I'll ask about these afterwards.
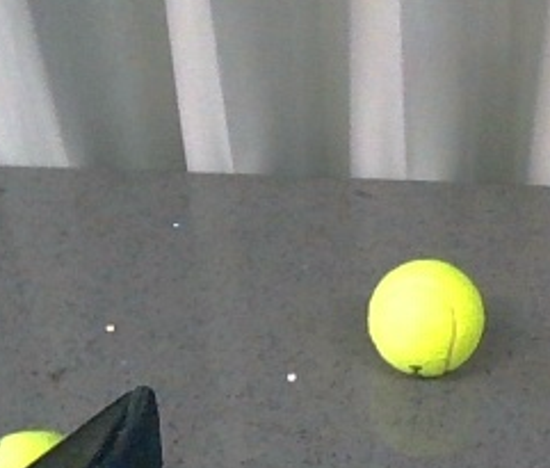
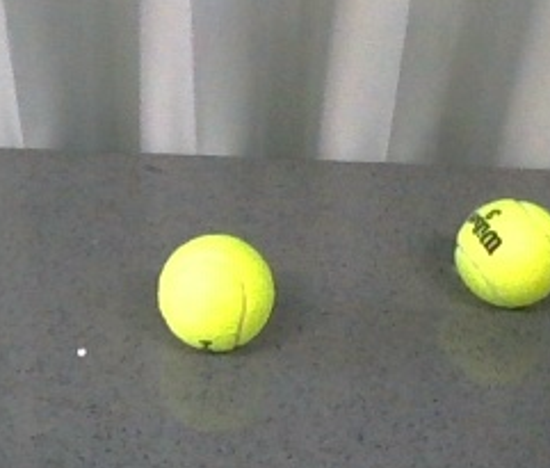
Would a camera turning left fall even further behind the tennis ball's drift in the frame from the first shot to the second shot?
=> No
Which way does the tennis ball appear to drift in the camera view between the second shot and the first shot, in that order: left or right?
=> Right
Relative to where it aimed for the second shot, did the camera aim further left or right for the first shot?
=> Left
